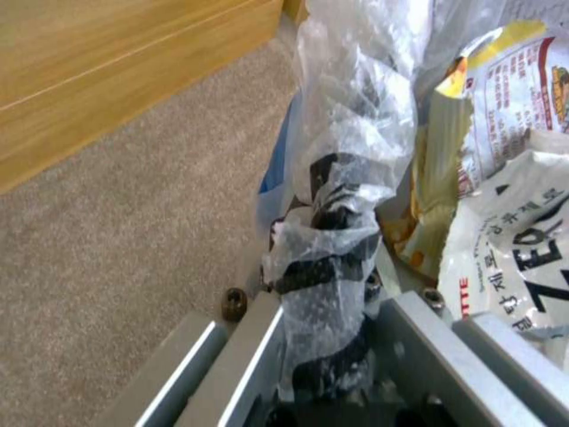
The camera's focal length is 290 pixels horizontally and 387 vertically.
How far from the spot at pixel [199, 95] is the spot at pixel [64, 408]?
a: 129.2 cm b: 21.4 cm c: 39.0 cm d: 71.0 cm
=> c: 39.0 cm
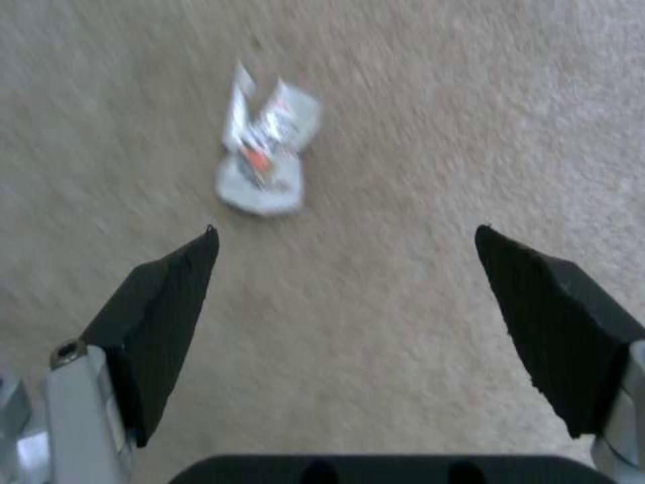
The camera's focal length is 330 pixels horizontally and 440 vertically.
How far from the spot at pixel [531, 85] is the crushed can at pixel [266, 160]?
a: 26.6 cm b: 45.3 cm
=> a: 26.6 cm
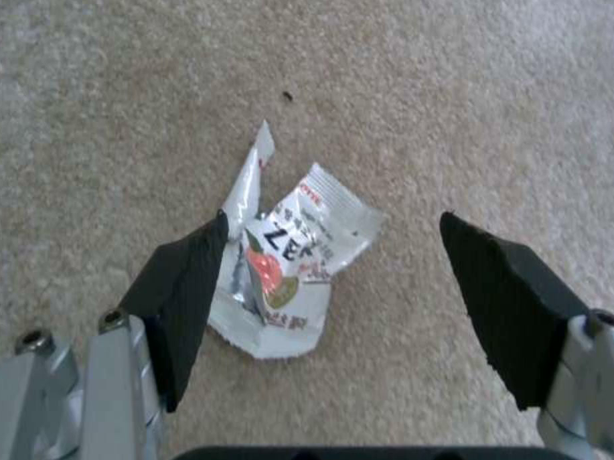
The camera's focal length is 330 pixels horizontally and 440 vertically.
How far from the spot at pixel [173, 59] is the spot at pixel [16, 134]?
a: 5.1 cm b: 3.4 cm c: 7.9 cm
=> c: 7.9 cm
